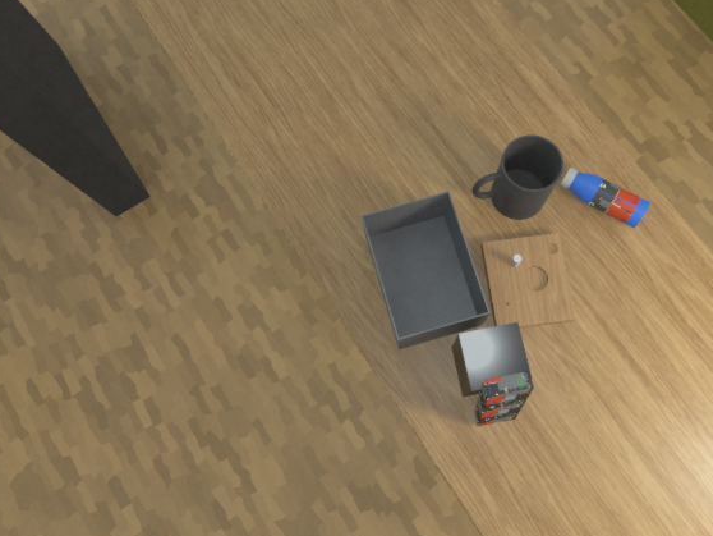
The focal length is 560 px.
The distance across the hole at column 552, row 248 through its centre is 16mm.
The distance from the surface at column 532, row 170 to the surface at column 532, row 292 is 194mm.
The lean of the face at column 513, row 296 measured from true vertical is 89 degrees.
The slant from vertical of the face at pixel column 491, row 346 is 90 degrees.
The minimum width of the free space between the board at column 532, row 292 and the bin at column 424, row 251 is 18mm.
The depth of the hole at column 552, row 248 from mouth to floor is 4mm.
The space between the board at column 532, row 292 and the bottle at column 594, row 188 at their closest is 62mm.
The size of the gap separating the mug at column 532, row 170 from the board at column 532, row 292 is 33mm.
